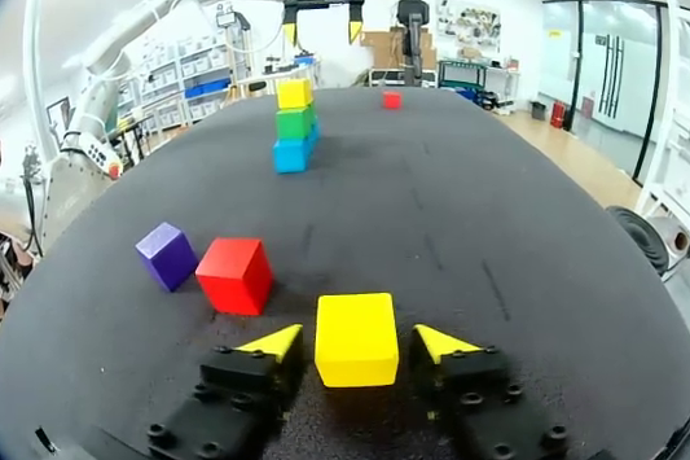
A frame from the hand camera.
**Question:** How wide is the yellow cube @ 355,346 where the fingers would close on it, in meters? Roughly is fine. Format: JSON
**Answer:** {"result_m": 0.03}

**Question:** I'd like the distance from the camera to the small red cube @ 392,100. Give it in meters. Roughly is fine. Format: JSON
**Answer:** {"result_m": 0.49}

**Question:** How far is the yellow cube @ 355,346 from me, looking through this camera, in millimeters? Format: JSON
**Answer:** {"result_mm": 92}

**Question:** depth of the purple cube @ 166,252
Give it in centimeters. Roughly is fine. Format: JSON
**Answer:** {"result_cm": 13}

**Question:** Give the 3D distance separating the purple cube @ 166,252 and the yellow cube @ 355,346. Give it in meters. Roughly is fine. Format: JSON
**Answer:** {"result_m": 0.13}

